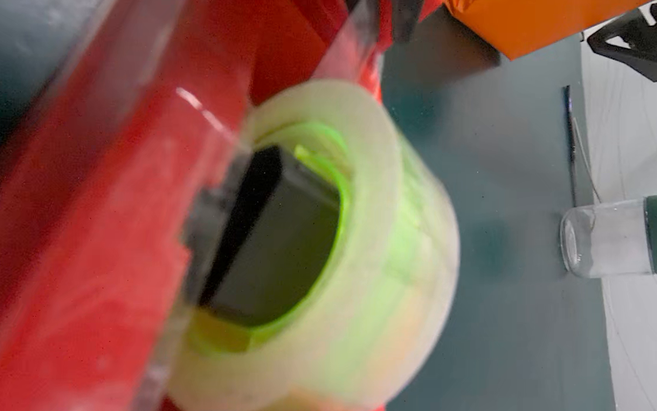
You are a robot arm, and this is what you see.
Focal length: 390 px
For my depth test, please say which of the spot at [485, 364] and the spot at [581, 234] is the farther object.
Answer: The spot at [581, 234].
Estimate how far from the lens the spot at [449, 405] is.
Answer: ~21.5 cm.
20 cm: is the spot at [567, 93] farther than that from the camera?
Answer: Yep.
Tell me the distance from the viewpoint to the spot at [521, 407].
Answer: ~29.2 cm.
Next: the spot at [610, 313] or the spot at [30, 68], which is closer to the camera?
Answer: The spot at [30, 68].
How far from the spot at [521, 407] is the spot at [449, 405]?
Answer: ~12.6 cm.
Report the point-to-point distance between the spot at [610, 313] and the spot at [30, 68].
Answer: ~83.9 cm.
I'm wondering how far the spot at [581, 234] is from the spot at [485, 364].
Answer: ~27.2 cm.
